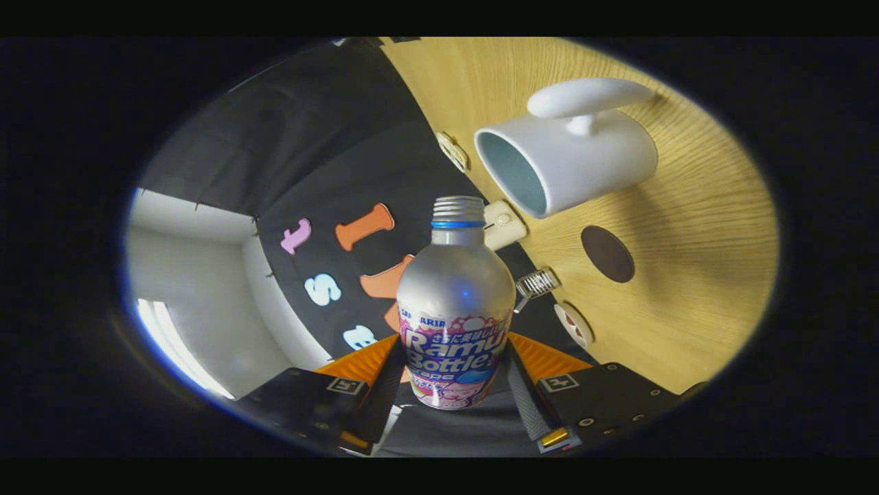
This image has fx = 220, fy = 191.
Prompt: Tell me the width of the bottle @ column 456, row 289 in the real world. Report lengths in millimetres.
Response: 61 millimetres, roughly.

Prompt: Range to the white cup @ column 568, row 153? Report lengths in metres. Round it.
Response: 0.10 metres or so.

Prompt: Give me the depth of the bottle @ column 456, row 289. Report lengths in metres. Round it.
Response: Roughly 0.10 metres from the viewpoint.

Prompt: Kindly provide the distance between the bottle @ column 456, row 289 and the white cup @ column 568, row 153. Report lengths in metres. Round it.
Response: 0.10 metres

